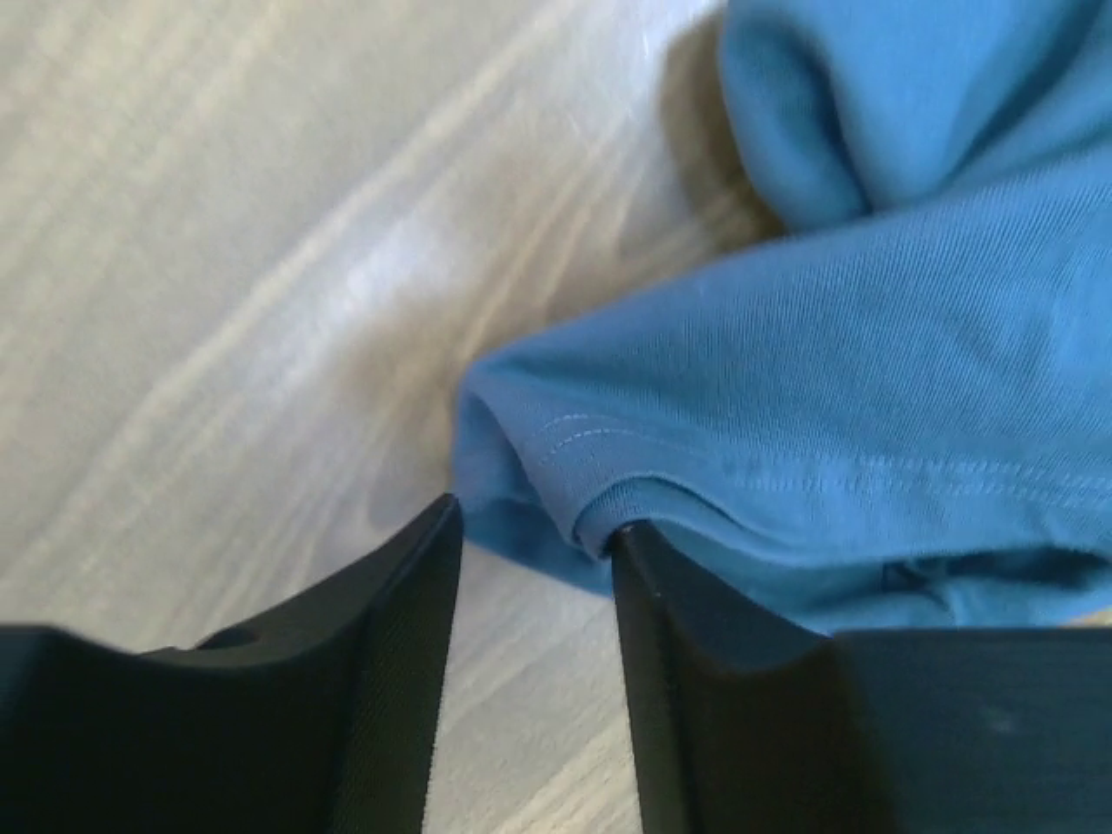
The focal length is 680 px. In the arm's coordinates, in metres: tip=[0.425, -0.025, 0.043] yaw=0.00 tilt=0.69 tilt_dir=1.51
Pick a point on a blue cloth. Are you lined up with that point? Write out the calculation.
Blue cloth: at (859, 412)
Where the gripper would land if lowered vertically: (534, 490)
Error right in the picture ≈ 0.065 m
Error up in the picture ≈ 0.021 m
Picture right, in the arm's axes = (cos(yaw), sin(yaw)) = (cos(0.00), sin(0.00)) = (1.000, 0.000)
Picture up, in the arm's axes = (-sin(yaw), cos(yaw)) = (0.000, 1.000)
Move = error right × picture right + error up × picture up = 0.065 × (1.000, 0.000) + 0.021 × (0.000, 1.000) = (0.065, 0.021) m
New position = tip + move = (0.425, -0.025) + (0.065, 0.021) = (0.490, -0.004) m
Length of the move = √(0.065² + 0.021²) = 0.068 m
Lined up (within 0.02 m)? 0.068 ≥ 0.02, so no
